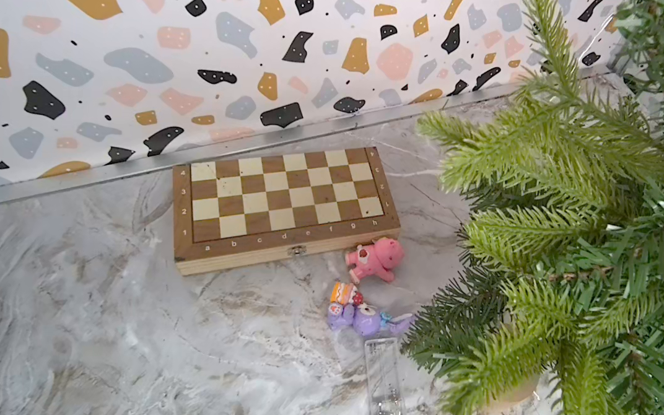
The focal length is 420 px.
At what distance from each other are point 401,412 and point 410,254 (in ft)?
0.556

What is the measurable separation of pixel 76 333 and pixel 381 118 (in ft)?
1.425

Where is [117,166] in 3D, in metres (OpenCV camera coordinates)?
(-0.244, -0.044, 0.559)

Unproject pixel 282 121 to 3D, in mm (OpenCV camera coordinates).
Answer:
(-60, -110, 606)

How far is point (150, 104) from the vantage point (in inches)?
20.54

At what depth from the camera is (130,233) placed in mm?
504

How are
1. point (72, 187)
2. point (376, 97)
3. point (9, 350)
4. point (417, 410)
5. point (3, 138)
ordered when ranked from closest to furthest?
point (417, 410) → point (9, 350) → point (3, 138) → point (72, 187) → point (376, 97)

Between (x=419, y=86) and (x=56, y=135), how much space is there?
17.98 inches

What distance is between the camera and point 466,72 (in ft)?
2.160

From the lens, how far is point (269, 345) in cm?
43.5

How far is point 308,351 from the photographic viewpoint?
432mm

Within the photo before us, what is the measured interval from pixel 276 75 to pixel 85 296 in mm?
304

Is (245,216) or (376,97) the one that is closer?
(245,216)

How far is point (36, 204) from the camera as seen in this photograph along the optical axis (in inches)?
20.54

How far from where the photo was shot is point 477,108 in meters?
0.648

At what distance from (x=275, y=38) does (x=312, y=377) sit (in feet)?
1.164

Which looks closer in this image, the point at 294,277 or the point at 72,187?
the point at 294,277

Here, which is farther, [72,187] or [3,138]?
[72,187]

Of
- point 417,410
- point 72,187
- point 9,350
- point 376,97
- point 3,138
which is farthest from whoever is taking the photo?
point 376,97

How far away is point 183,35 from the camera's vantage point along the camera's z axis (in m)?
0.478

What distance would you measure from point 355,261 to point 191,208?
0.598 feet

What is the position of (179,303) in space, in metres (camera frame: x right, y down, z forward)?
(-0.148, 0.093, 0.460)

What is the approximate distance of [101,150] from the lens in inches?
21.45
